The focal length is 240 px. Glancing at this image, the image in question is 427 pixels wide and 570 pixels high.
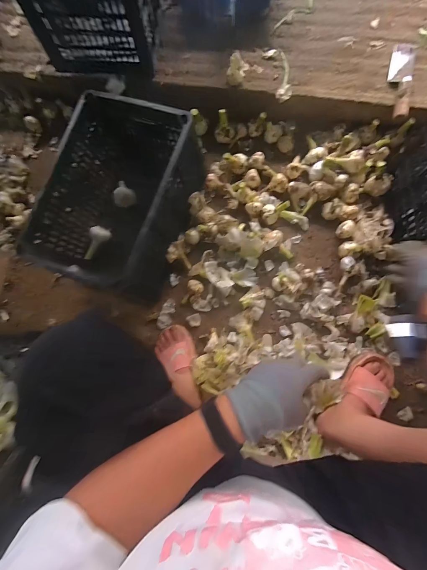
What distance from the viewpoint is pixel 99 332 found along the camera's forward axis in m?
0.432

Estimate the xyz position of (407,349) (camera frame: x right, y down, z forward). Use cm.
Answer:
(28.6, 9.5, 35.2)

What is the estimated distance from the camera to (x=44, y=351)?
1.051 ft

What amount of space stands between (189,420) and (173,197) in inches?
19.95

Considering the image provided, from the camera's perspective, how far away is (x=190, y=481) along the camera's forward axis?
270 millimetres

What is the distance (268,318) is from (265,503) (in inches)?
18.32

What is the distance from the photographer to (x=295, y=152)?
2.618 ft

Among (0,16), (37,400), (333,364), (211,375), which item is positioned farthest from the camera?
(0,16)

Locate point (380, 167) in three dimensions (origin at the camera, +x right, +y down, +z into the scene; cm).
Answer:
(43.6, -30.7, 62.6)

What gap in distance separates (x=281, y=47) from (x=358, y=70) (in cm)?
22.9

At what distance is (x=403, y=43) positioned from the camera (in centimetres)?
65.0

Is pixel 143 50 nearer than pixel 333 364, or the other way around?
pixel 333 364

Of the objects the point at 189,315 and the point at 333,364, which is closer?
the point at 333,364

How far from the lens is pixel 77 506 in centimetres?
23.8

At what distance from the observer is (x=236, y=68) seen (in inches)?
25.66

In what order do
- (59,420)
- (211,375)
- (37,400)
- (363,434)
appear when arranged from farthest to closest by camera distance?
(211,375)
(363,434)
(59,420)
(37,400)

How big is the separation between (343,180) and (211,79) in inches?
18.97

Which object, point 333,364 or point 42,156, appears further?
point 42,156

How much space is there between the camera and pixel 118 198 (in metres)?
0.721

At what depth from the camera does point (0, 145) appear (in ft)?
3.176

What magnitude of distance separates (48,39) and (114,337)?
871mm

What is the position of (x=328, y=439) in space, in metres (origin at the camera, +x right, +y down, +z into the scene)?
(0.276, 0.371, 0.575)

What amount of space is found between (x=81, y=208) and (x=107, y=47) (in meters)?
0.464
